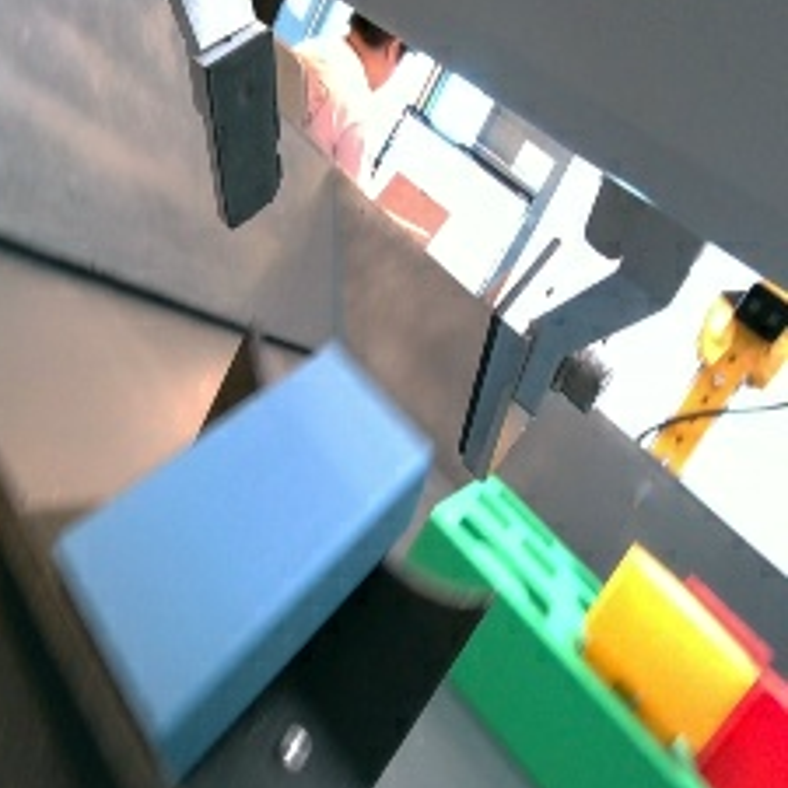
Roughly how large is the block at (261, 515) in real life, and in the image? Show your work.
Physical span ≈ 10.1 cm
Edges: (108, 668), (381, 396)
Span in the image = √((381 − 108)² + (668 − 396)²) = 385 px
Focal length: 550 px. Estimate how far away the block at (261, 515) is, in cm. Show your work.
Distance from the camera = focal length × physical span ÷ span in the image = 550 × 10.1 ÷ 385 = 14.4 cm
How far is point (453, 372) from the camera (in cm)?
62.7
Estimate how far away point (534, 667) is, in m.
0.276
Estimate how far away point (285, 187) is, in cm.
59.8
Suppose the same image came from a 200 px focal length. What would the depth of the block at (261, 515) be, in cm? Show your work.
Distance from the camera = focal length × physical span ÷ span in the image = 200 × 10.1 ÷ 385 = 5.2 cm
